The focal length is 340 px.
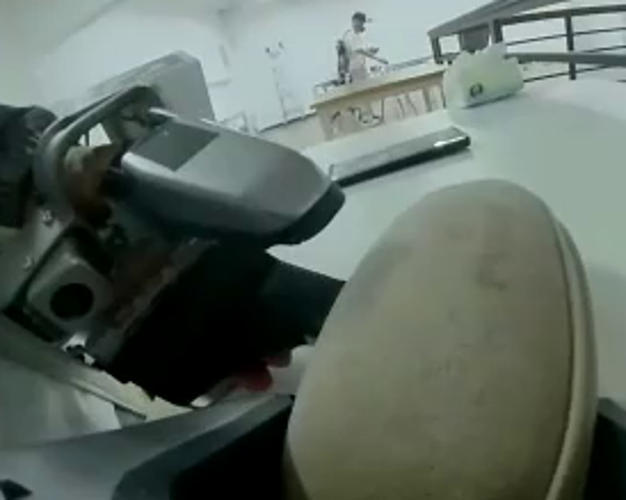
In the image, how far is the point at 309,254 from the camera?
274 mm

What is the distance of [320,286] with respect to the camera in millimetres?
149

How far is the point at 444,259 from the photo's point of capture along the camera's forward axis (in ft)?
0.276

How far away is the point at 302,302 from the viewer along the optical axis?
146mm

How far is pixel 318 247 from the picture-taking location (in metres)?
0.276

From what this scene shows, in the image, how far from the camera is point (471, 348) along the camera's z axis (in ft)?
0.211
